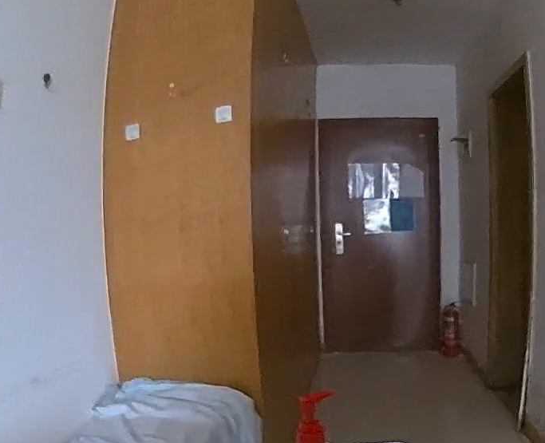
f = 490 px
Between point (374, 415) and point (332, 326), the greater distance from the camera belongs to point (332, 326).
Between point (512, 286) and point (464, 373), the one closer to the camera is point (512, 286).
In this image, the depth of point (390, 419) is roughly 2.55 m.
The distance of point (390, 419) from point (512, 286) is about 1.13 m.
